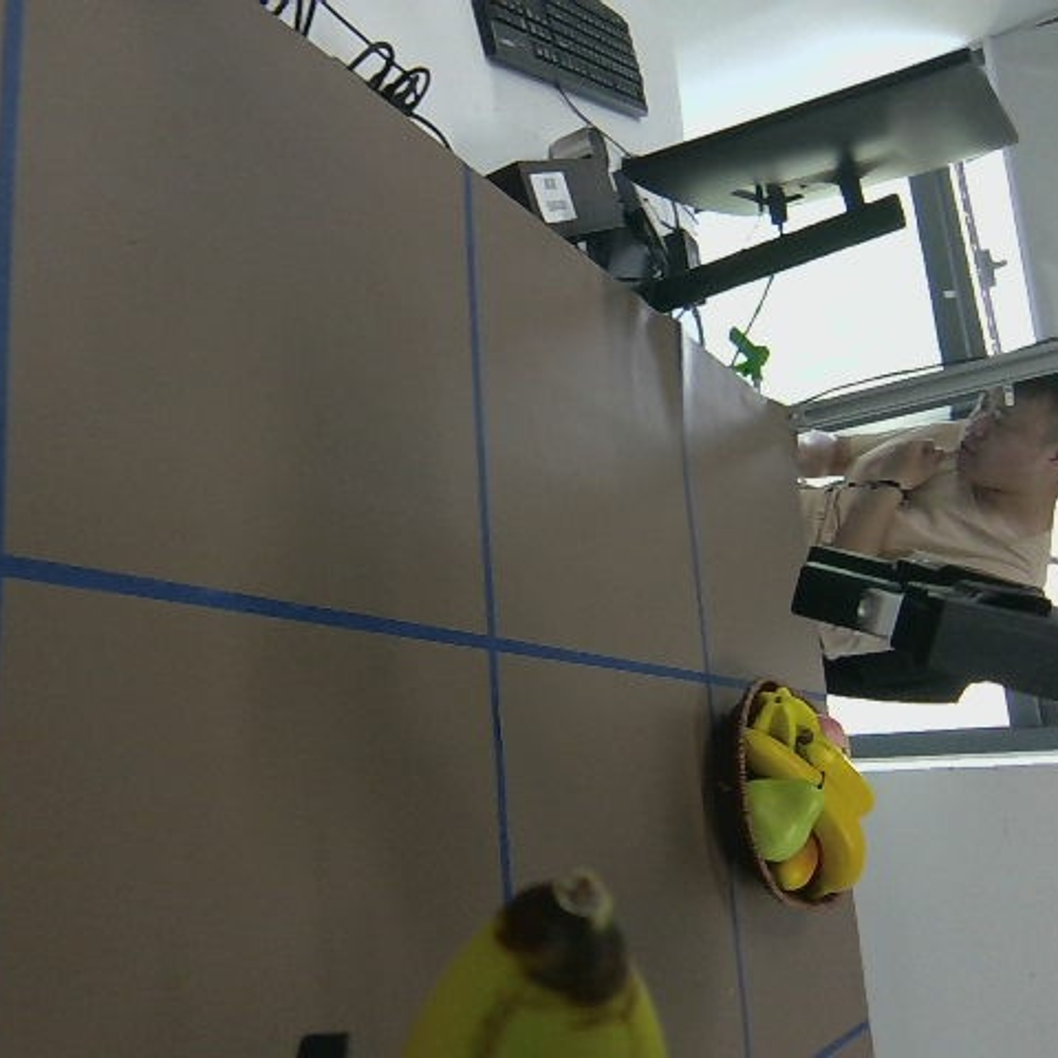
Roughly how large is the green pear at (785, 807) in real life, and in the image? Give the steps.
Real size ≈ 7.1 cm
Edge pixels: (785, 779), (785, 858)
Size in the image = 858 - 779 = 79 px
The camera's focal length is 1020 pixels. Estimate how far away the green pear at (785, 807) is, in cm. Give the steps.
Distance = focal length × real size / size in the image = 1020 × 7.1 / 79 = 91.7 cm
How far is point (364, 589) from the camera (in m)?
0.61
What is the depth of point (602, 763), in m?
0.78
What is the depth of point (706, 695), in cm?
94.2
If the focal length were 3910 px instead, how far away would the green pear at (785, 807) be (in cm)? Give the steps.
Distance = focal length × real size / size in the image = 3910 × 7.1 / 79 = 351.4 cm
